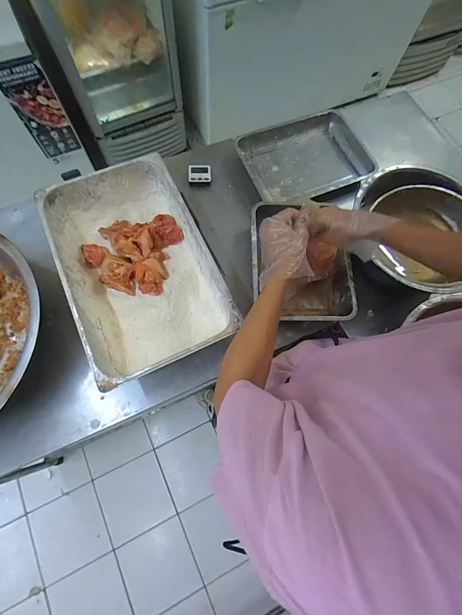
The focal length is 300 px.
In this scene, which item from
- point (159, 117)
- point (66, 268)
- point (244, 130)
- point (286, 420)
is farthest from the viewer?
point (244, 130)

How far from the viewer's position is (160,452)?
1.547 meters

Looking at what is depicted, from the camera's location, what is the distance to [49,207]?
74.9 centimetres

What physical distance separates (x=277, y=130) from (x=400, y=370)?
0.938 meters

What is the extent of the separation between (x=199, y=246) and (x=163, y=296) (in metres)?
0.157

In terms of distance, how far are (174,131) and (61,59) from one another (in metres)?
0.708

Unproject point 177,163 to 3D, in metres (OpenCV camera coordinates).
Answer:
(-0.176, -0.478, 0.981)

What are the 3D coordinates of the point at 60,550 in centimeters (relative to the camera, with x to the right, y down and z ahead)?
(-80.0, 114.4, 139.2)

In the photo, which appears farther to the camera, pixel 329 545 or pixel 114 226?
pixel 114 226

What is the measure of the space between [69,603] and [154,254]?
165.7 centimetres

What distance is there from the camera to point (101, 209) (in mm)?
852

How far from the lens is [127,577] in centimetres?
136.3

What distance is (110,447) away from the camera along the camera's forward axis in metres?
1.529

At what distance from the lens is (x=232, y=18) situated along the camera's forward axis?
1.405 meters

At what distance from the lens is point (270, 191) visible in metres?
0.934

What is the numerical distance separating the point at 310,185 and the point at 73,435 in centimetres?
95.2

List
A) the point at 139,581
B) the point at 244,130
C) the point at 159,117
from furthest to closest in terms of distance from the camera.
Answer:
1. the point at 244,130
2. the point at 159,117
3. the point at 139,581

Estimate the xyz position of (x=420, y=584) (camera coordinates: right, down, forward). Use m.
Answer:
(0.082, 0.120, 0.128)

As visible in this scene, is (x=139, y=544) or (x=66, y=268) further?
(x=139, y=544)

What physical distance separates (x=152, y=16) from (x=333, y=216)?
1.820m

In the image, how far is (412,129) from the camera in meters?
1.125

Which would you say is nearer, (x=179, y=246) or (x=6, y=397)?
(x=6, y=397)

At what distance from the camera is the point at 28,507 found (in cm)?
142.4
